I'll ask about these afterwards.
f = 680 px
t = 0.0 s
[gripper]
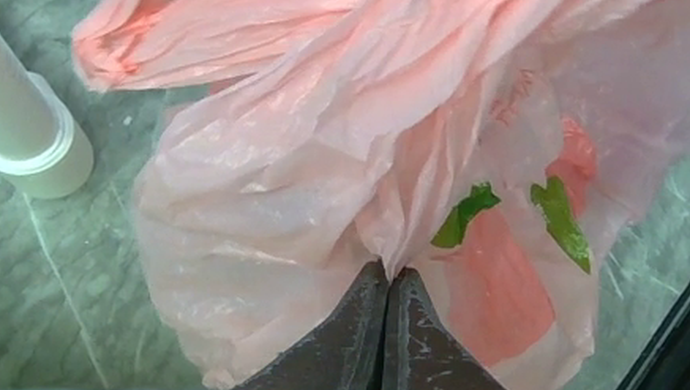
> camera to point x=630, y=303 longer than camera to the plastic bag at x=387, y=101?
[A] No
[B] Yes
[B]
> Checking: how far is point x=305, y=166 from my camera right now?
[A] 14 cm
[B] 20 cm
[A]
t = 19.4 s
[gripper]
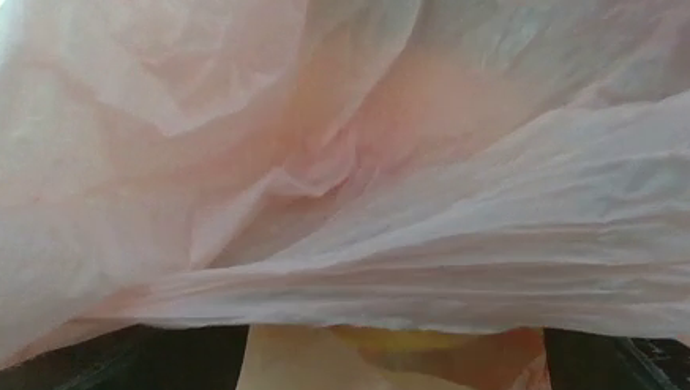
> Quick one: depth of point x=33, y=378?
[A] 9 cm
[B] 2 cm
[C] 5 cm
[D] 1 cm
[A]
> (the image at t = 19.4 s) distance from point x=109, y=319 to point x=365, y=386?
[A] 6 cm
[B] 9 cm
[A]
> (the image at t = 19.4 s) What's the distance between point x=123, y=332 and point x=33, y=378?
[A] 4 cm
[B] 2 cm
[B]
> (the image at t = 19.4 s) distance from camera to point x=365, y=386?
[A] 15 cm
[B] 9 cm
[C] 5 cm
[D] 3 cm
[A]
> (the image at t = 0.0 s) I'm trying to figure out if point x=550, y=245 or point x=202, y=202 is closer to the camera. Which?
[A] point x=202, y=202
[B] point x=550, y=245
[A]
